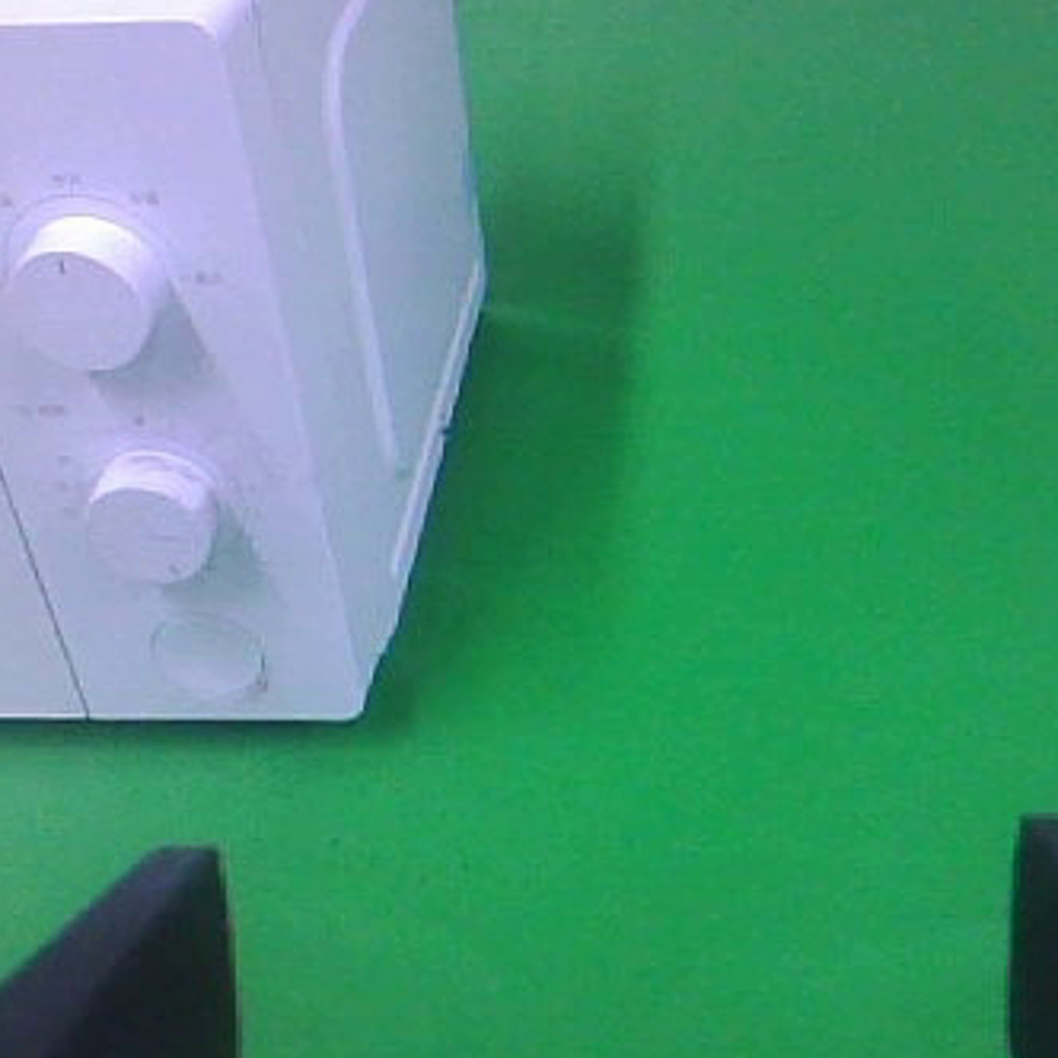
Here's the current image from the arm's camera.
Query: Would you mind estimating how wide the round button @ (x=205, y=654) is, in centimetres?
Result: About 3.5 centimetres across.
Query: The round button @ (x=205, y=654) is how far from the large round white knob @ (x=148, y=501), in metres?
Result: About 0.074 metres, straight-line.
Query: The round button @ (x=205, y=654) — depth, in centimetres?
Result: Approximately 49.9 centimetres.
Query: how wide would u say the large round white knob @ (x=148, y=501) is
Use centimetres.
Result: 3.4 centimetres or so.
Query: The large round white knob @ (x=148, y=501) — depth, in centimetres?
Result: 44.3 centimetres.
